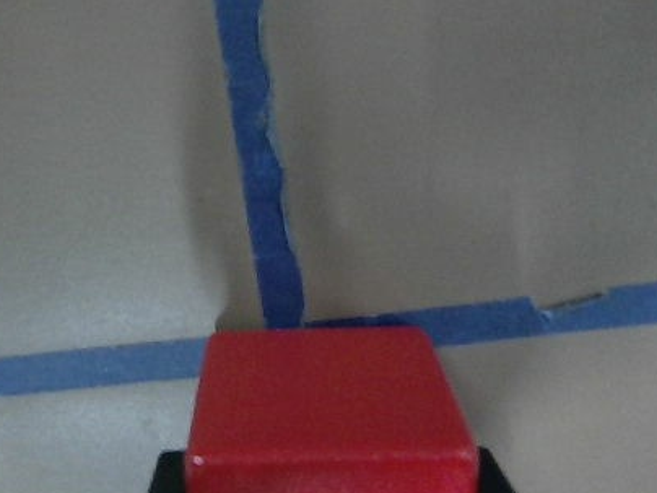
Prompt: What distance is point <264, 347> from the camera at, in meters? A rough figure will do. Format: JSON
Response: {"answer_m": 0.16}

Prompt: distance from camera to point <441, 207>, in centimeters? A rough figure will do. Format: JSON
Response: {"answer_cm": 16}

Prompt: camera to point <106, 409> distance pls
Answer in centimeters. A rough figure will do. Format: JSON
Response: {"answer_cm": 18}

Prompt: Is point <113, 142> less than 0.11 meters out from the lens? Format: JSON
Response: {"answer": false}

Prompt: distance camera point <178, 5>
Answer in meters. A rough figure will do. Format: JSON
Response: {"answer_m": 0.15}

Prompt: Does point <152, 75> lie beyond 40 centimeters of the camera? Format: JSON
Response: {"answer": false}

